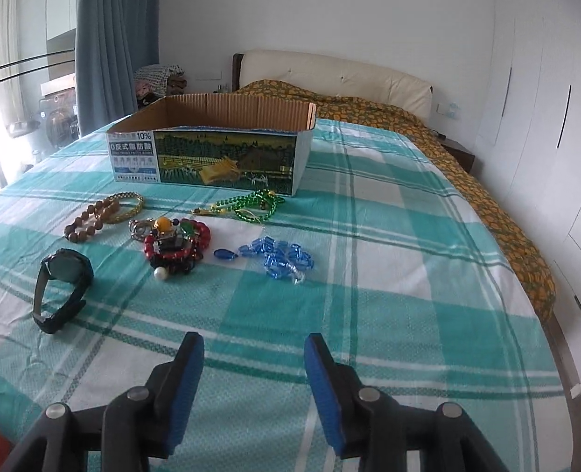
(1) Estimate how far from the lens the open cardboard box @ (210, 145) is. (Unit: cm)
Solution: 33.1 cm
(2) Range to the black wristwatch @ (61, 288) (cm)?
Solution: 19.6 cm
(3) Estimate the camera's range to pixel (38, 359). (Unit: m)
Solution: 0.135 m
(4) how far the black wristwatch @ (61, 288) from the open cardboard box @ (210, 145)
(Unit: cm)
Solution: 23.4 cm
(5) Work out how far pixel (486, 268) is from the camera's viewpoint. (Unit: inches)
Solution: 11.3 in
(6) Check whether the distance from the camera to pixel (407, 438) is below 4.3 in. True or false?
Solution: true
